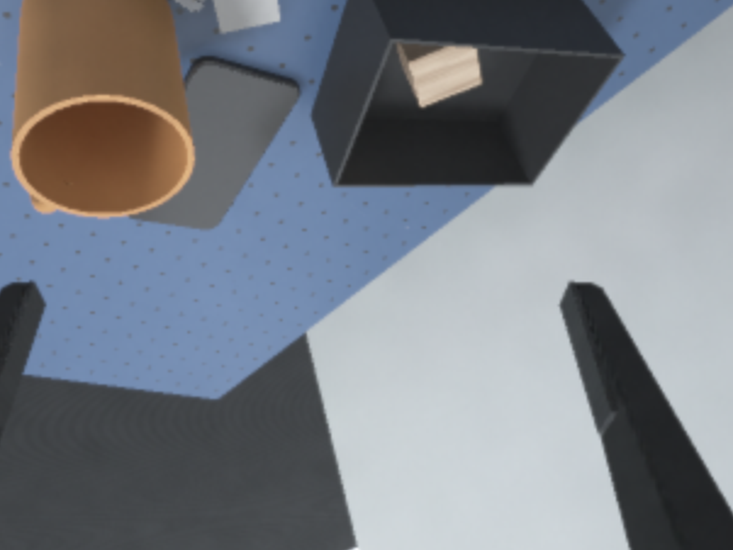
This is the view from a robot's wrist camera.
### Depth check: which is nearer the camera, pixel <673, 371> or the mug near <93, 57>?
the mug near <93, 57>

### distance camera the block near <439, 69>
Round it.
39 centimetres

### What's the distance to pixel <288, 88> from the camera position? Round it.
42 centimetres

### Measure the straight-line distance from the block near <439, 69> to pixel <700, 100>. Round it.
39 centimetres

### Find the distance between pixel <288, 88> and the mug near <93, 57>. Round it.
16 centimetres

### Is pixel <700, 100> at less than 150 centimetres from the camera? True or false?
true

